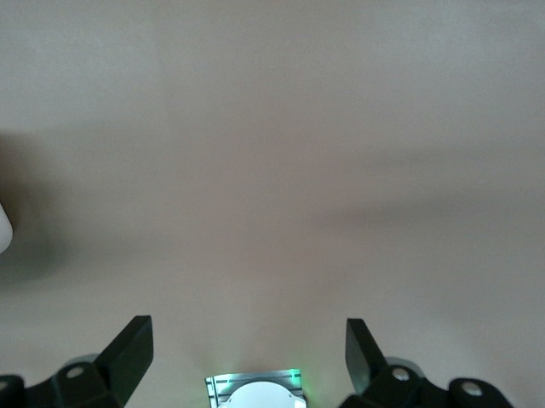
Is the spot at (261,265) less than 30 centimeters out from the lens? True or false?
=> false
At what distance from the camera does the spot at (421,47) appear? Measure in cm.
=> 47.9 centimeters
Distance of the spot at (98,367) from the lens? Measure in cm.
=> 11.3 centimeters
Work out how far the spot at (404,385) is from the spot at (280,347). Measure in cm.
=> 59.9 centimeters
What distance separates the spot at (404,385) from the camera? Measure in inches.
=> 3.9 inches
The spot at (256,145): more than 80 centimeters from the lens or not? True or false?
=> false
